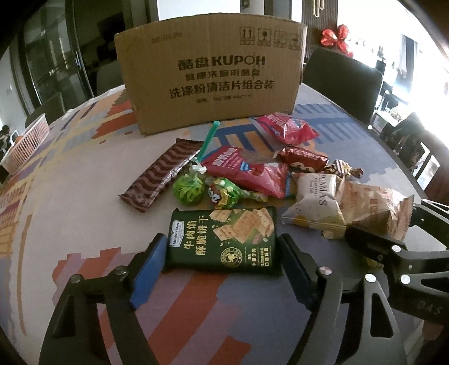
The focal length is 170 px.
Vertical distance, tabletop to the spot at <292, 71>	3.0 inches
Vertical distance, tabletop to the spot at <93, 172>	0.0 inches
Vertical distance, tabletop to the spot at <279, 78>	2.5 inches
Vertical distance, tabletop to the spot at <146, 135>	0.0 inches
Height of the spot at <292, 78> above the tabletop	2.6 inches
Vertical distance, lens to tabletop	4.8 inches
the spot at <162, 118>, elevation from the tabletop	0.9 inches
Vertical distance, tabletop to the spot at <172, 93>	2.2 inches
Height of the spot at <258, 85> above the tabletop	2.1 inches
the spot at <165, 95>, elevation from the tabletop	2.1 inches
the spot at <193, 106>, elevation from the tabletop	1.3 inches
